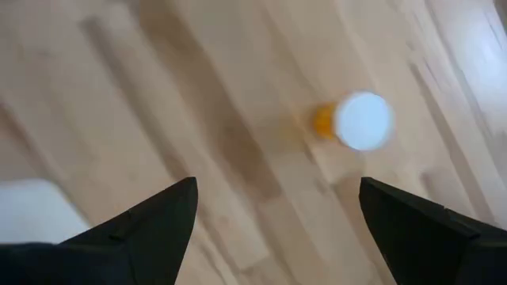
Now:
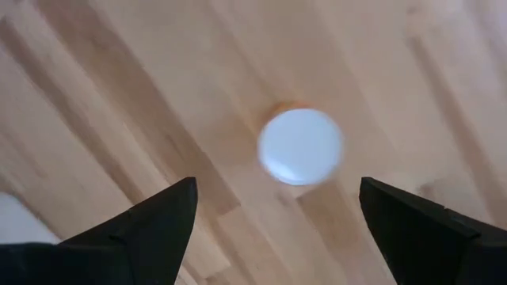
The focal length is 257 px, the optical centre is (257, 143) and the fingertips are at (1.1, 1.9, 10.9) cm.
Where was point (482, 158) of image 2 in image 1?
[461, 154]
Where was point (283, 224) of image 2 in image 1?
[320, 209]
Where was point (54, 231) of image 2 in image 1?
[88, 222]
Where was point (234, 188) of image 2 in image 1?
[280, 176]
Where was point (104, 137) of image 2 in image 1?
[166, 127]
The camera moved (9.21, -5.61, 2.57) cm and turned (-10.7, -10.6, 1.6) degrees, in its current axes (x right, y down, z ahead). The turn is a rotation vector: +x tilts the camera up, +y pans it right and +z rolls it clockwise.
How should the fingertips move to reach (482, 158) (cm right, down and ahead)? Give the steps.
In image 1: (461, 154)
Lens distortion: small
Corrected for the turn = (461, 154) rotated by (10.7, 10.6, -1.6) degrees = (556, 95)
Disparity in x = 556 - 482 = 74 px
Pixels from centre = 556 - 257 = 299 px
Depth = (focal length × move right - pixels from centre × move ahead) / disparity = (257 × 9.21 - 299 × 2.57) / 74 = (2366.97 - 768.43) / 74 = 1598.54 / 74 = 21.6 cm
Right of the camera ≈ 19.2 cm
Down from the camera ≈ 1.3 cm
Offset = (right, down, depth) - fingertips = (19.2, 1.3, 21.6) - (1.1, 1.9, 10.9) = (18.1, -0.6, 10.7) cm
If I closed now, would that point be between the fingertips? no
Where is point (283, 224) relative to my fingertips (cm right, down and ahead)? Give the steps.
In image 1: (320, 209)
Lens distortion: small
Corrected for the turn = (320, 209) rotated by (10.7, 10.6, -1.6) degrees = (372, 160)
Disparity in x = 372 - 283 = 89 px
Pixels from centre = 372 - 257 = 115 px
Depth = (focal length × move right - pixels from centre × move ahead) / disparity = (257 × 9.21 - 115 × 2.57) / 89 = (2366.97 - 295.55) / 89 = 2071.42 / 89 = 23.3 cm
Right of the camera = (x - centre x) × depth / focal length = (283 - 257) × 23.3 / 257 = 2.4 cm
Down from the camera = (y - centre y) × depth / focal length = (224 - 143) × 23.3 / 257 = 7.3 cm
Offset = (right, down, depth) - fingertips = (2.4, 7.3, 23.3) - (1.1, 1.9, 10.9) = (1.3, 5.4, 12.4) cm
If I closed now, would that point be between the fingertips? no
